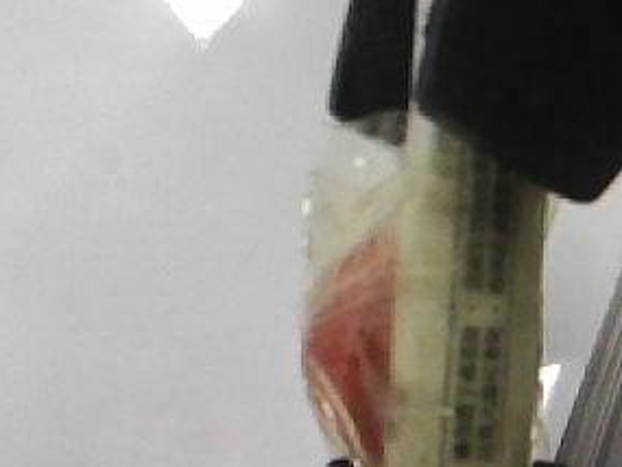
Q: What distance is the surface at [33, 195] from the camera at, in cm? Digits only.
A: 25.5
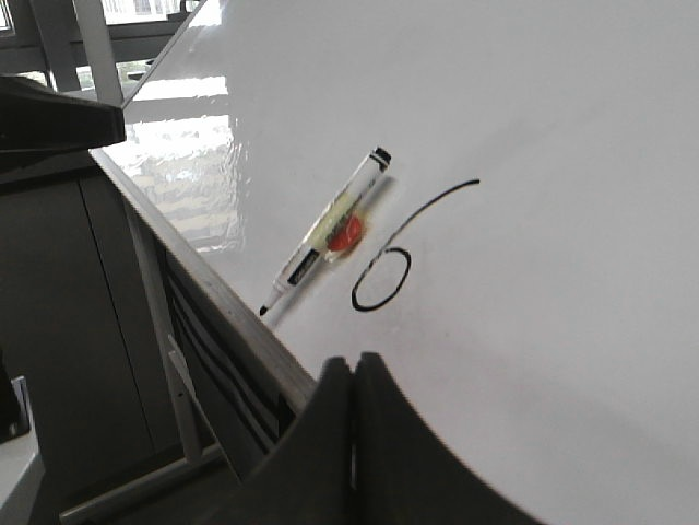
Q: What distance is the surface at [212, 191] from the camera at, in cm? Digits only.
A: 53.9
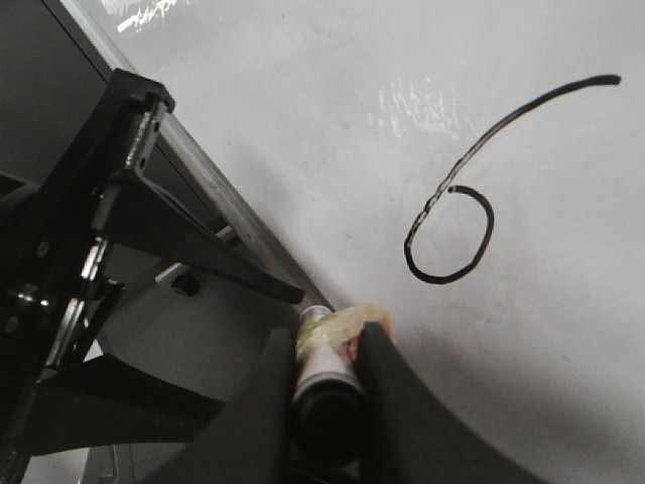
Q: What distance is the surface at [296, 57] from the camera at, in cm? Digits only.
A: 27.8
